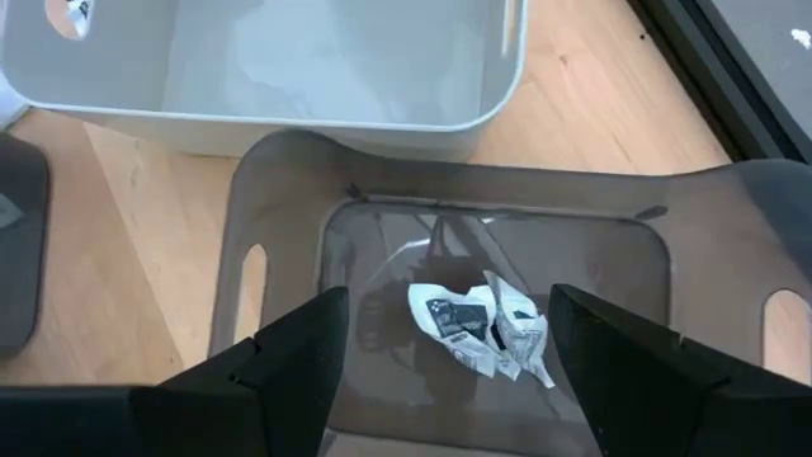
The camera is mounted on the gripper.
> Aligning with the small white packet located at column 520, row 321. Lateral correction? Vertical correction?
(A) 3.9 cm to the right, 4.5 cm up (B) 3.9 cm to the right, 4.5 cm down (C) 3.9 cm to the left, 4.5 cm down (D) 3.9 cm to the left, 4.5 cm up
(B) 3.9 cm to the right, 4.5 cm down
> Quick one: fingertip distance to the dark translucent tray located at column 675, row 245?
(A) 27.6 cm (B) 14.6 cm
(B) 14.6 cm
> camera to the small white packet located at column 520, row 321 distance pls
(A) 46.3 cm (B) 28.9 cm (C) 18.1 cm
(C) 18.1 cm
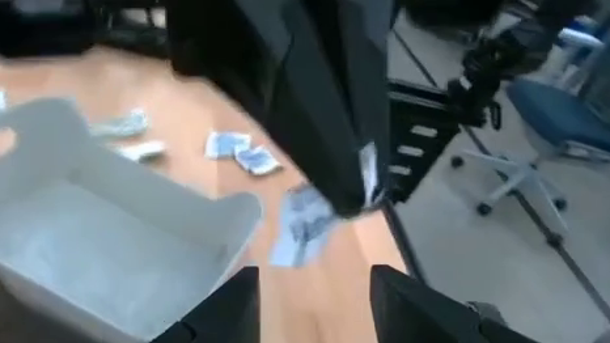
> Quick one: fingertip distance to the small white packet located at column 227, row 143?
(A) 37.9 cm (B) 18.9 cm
(A) 37.9 cm
